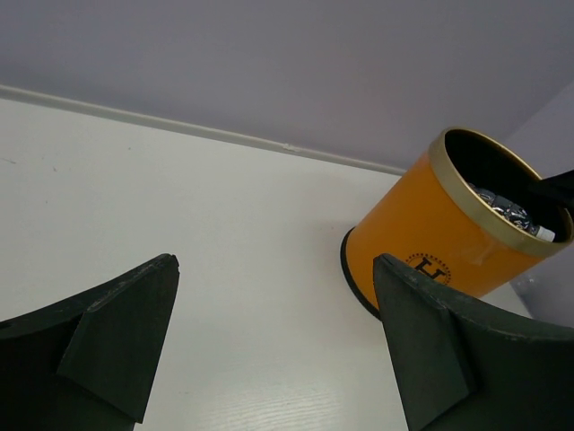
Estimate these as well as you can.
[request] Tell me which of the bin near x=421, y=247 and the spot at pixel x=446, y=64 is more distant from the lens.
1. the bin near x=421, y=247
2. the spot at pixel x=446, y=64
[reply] 2.
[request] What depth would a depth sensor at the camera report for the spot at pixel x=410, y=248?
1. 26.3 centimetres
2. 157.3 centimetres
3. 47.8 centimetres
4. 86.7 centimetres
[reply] 3.
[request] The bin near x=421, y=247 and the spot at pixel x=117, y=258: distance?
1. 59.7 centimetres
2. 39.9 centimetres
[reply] 2.
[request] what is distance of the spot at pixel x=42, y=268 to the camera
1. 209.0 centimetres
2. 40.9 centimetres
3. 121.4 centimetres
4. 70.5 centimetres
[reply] 2.
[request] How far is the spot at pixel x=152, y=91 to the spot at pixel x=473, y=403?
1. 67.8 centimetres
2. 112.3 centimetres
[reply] 1.
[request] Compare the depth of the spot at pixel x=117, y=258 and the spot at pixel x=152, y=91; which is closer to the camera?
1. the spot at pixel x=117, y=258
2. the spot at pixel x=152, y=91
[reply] 1.
